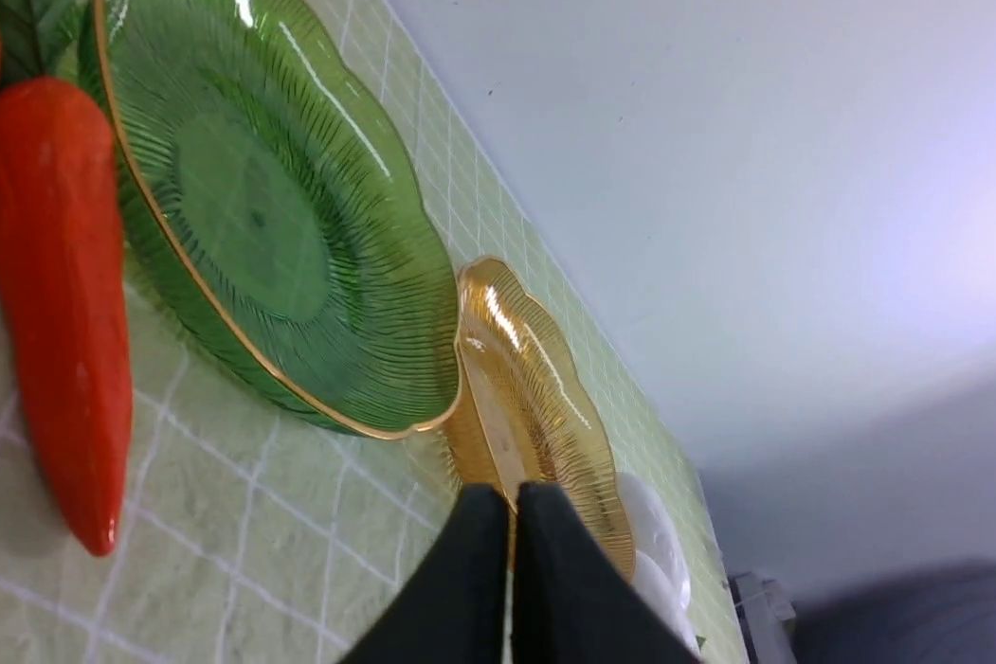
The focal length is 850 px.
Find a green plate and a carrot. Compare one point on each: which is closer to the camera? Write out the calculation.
Green plate: pixel (285, 239), depth ~ 42.1 cm
Carrot: pixel (45, 196), depth ~ 24.9 cm
Compare the depths: 24.9 < 42.1
Closer to the camera: carrot
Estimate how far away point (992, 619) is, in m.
1.275
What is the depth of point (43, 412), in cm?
24.2
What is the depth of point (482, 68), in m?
0.783
